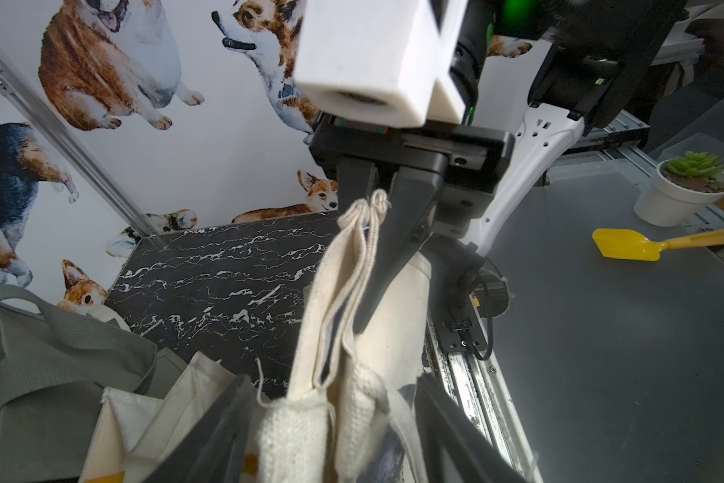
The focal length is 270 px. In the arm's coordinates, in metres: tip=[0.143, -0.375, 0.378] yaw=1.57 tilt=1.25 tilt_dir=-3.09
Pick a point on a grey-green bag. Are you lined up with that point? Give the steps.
Grey-green bag: at (36, 364)
Going straight down, the gripper lands at: (337, 392)
Gap right in the picture ~ -0.271 m
Gap up in the picture ~ 0.056 m
Picture right, in the arm's axes = (cos(yaw), sin(yaw)) = (cos(1.57), sin(1.57)) = (0.001, 1.000)
Picture up, in the arm's axes = (-sin(yaw), cos(yaw)) = (-1.000, 0.001)
Move = gap right * picture right + gap up * picture up = -0.271 * (0.001, 1.000) + 0.056 * (-1.000, 0.001) = (-0.056, -0.271) m
New position = tip + move = (0.143, -0.375) + (-0.056, -0.271) = (0.087, -0.646) m
Length of the move = sqrt((-0.056)**2 + (-0.271)**2) = 0.277 m
Lined up (within 0.02 m)? 0.277 >= 0.02, so no
